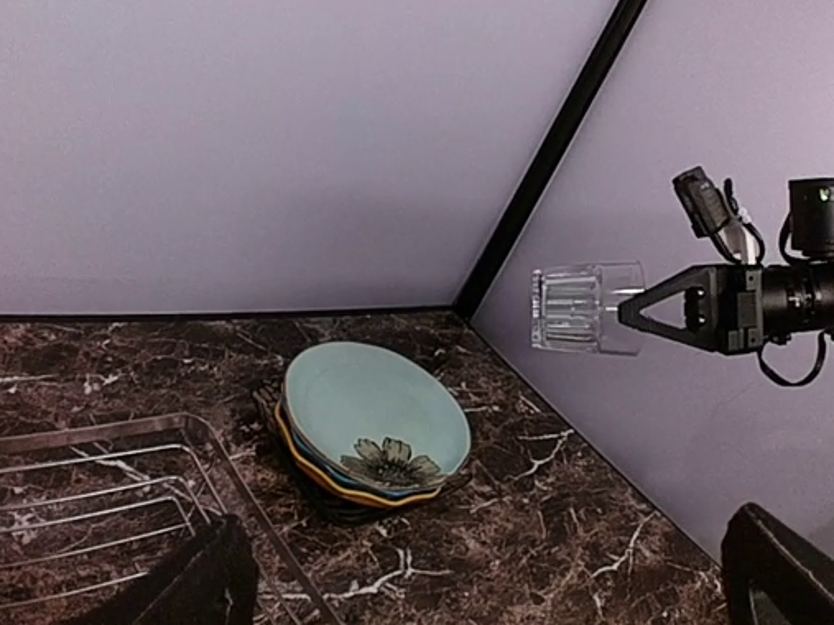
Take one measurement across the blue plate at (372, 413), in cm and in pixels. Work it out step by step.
Real span ~ 19.1 cm
Edges: (290, 367), (458, 467)
Apparent span = sqrt((458 - 290)**2 + (467 - 367)**2) = 196 px
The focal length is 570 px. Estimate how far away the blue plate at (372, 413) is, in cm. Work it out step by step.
Distance = focal length * real span / apparent span = 570 * 19.1 / 196 = 55.5 cm
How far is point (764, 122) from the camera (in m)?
0.713
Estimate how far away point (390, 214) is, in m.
0.785
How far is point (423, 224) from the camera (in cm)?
84.6
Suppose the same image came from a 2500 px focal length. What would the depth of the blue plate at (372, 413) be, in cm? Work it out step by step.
Distance = focal length * real span / apparent span = 2500 * 19.1 / 196 = 243.6 cm
